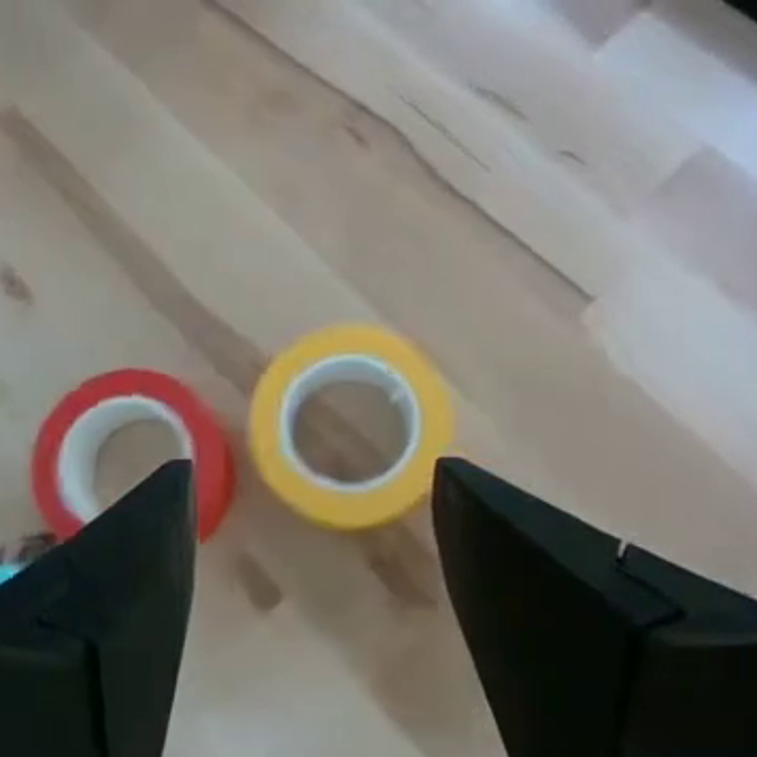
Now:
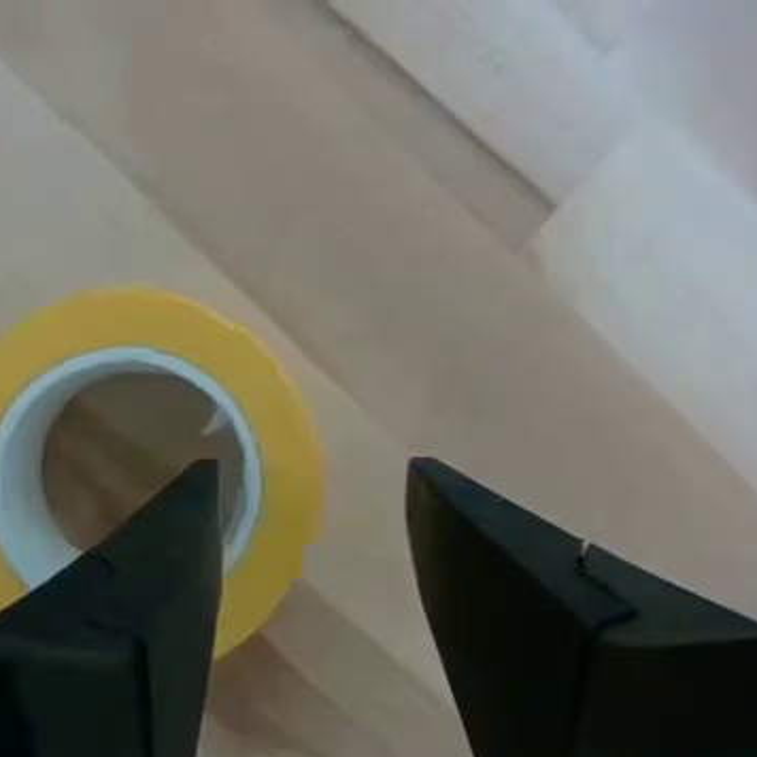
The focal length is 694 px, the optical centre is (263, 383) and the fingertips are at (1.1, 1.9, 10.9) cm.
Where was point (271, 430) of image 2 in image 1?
[427, 396]
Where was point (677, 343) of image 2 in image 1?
[681, 384]
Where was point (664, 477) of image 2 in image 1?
[673, 466]
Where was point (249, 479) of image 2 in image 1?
[415, 421]
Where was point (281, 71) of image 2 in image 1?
[427, 222]
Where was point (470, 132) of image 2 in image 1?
[540, 258]
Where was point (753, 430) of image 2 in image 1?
[738, 441]
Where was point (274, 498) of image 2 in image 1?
[426, 437]
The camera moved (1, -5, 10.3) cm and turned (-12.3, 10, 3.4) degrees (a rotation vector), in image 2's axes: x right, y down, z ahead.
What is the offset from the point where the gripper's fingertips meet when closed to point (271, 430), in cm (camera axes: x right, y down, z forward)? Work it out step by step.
Match in image 1: (427, 396)
Lens distortion: small
Without the rotation = (427, 396) rotated by (12.3, -10, -3.4) degrees = (301, 240)
Disparity in y = 240 − 430 = -190 px
Pixels from centre = 240 − 383 = -143 px
Depth = (focal length × move down − pixels from centre × move ahead) / disparity = (694 × (-5) − (-143) × 10.3) / (-190) = (-3470 − (-1472.9)) / (-190) = -1997.1 / (-190) = 10.5 cm
Right of the camera = (x − centre x) × depth / focal length = (271 − 263) × 10.5 / 694 = 0.1 cm
Down from the camera = (y − centre y) × depth / focal length = (430 − 383) × 10.5 / 694 = 0.7 cm
Offset = (right, down, depth) − fingertips = (0.1, 0.7, 10.5) − (1.1, 1.9, 10.9) = (-1.0, -1.2, -0.4) cm
Between the fingers? maybe
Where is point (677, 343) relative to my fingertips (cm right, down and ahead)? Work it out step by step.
Match in image 1: (681, 384)
Lens distortion: small
Without the rotation = (681, 384) rotated by (12.3, -10, -3.4) degrees = (533, 219)
Disparity in x = 533 − 677 = -144 px
Pixels from centre = 533 − 263 = 270 px
Depth = (focal length × move right − pixels from centre × move ahead) / disparity = (694 × 1 − 270 × 10.3) / (-144) = (694 − 2781) / (-144) = -2087 / (-144) = 14.5 cm
Right of the camera ≈ 8.8 cm
Down from the camera ≈ -0.8 cm
Offset = (right, down, depth) − fingertips = (8.8, -0.8, 14.5) − (1.1, 1.9, 10.9) = (7.7, -2.7, 3.6) cm
Between the fingers? no
